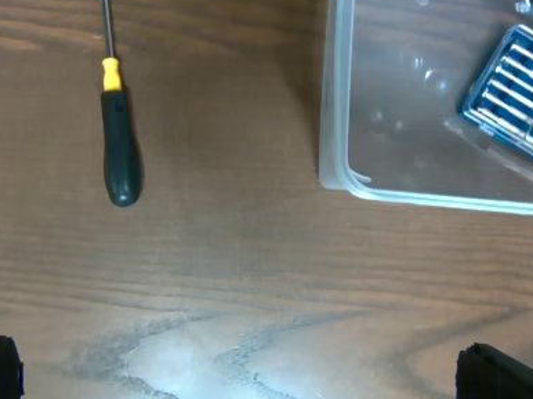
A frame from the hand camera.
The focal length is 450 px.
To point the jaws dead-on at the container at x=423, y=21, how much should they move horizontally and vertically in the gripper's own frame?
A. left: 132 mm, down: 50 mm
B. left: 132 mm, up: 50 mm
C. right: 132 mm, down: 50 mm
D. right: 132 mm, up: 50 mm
D
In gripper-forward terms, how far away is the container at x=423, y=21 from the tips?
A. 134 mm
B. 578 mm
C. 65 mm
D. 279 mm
D
